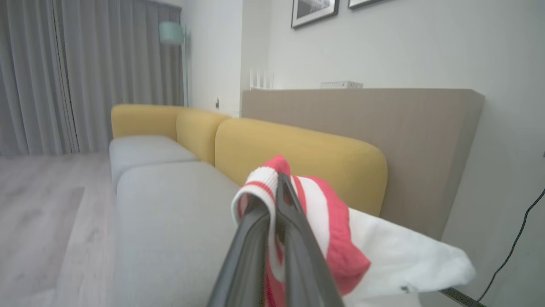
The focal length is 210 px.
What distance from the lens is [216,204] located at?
0.865m

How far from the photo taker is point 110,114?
2.785m

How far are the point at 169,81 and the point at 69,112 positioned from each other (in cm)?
132.9

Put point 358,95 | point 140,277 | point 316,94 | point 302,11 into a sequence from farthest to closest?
point 302,11, point 316,94, point 358,95, point 140,277

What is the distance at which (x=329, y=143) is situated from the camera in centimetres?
77.1

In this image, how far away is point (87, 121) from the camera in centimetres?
265.4

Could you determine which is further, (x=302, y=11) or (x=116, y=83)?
(x=116, y=83)

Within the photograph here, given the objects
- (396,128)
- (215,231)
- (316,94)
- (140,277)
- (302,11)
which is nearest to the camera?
(140,277)

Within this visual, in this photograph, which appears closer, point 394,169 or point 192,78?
point 394,169

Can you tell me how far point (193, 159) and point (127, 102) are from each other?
2.146 m

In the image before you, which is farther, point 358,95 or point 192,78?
point 192,78

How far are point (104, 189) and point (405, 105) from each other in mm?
2194

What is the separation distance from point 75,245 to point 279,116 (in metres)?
1.369

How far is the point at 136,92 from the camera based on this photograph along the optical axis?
2.909m

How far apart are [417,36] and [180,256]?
51.42 inches

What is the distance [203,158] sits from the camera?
5.512 feet

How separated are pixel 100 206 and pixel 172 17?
288.0 cm

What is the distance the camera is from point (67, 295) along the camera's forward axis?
78.2 cm

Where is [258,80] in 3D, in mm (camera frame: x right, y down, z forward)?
(-119, -698, 1772)

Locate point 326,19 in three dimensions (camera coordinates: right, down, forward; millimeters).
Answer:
(351, -927, 1324)

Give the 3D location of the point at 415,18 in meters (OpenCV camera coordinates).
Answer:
(0.664, -0.666, 0.927)

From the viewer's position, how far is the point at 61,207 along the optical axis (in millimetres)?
1386

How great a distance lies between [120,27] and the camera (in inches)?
103.64
